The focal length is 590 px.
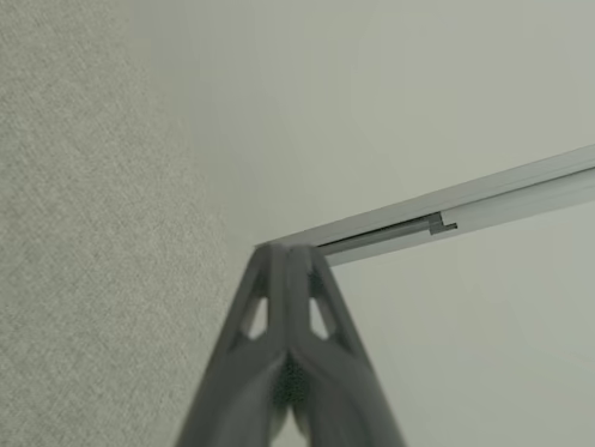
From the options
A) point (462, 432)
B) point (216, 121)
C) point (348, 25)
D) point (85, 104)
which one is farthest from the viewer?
point (462, 432)

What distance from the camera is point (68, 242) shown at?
0.783 ft

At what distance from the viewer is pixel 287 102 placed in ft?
2.27

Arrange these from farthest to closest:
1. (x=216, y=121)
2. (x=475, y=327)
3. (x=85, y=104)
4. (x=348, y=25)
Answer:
(x=475, y=327) → (x=216, y=121) → (x=348, y=25) → (x=85, y=104)

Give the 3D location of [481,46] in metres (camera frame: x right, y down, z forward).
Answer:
(0.202, -0.194, 0.637)

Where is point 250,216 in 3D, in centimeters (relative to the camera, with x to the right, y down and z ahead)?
(-5.9, -1.0, 76.7)

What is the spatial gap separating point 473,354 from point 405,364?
0.10m

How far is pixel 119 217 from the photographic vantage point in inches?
10.86

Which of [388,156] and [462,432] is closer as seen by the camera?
[388,156]

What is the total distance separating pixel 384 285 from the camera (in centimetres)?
79.1

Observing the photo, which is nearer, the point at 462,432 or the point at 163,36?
the point at 163,36

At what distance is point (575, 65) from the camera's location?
63.0cm

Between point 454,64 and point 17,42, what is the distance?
0.51m

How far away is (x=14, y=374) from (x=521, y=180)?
2.061 ft

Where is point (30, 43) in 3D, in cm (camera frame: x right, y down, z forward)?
(-11.6, -7.9, 25.6)

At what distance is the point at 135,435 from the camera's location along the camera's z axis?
0.24m

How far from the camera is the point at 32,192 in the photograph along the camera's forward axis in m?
0.23

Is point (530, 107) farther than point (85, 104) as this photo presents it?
Yes

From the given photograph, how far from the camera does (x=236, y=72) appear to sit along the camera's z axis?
2.250 feet

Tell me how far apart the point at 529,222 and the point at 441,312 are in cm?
17.0

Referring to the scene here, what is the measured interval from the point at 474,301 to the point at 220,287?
519 millimetres

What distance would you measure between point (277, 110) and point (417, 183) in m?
0.19

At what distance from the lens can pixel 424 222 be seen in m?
0.75
